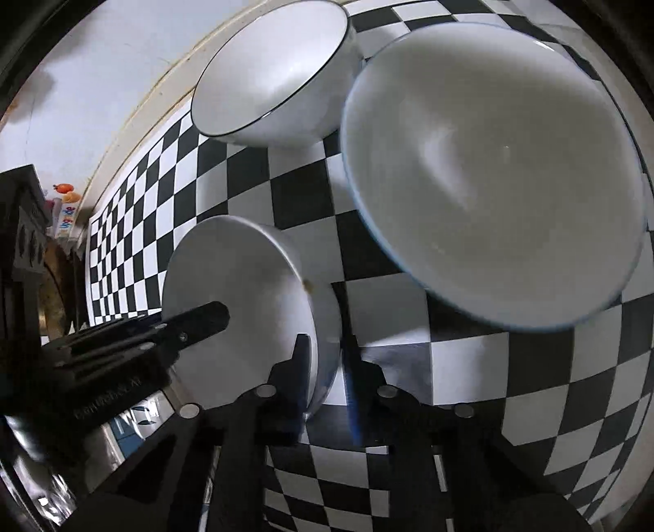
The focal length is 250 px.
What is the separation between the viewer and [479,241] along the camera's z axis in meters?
0.109

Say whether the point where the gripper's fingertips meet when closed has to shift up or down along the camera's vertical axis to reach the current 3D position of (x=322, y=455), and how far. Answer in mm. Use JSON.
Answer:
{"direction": "down", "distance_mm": 96}

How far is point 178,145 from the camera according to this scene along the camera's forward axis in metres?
0.226

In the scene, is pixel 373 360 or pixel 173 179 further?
pixel 173 179

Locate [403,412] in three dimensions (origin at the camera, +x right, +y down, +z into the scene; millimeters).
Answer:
(23, 40, 65)

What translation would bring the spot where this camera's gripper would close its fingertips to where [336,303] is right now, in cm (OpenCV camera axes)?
(0.5, -2.3, 0.3)

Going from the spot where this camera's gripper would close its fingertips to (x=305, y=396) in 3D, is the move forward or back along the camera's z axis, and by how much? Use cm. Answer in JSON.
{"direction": "back", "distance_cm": 5.1}

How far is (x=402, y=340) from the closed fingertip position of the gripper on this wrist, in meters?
0.041

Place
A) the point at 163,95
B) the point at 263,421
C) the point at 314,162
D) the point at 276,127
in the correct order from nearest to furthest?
the point at 263,421 → the point at 276,127 → the point at 314,162 → the point at 163,95

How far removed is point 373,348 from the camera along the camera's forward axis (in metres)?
0.137

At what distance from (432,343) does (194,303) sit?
0.490 feet

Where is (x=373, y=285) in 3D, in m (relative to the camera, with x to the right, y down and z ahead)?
(0.026, 0.004, 0.137)

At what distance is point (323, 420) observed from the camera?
0.153 m

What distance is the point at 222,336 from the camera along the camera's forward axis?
0.538ft

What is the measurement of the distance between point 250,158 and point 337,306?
0.133 metres

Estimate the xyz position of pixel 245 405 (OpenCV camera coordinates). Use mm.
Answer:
(-25, 39, 68)

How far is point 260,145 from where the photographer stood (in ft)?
0.414

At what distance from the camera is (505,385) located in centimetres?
10.3

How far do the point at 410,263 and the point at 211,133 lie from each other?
0.413 feet

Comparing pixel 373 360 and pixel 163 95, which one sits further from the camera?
pixel 163 95

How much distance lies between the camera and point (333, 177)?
14.5cm

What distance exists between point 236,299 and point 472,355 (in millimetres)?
151

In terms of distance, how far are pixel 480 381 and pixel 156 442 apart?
14.7 centimetres

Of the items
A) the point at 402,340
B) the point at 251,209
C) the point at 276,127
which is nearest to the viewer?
the point at 276,127

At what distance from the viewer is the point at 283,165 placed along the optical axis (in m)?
0.161

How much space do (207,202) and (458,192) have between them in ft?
0.637
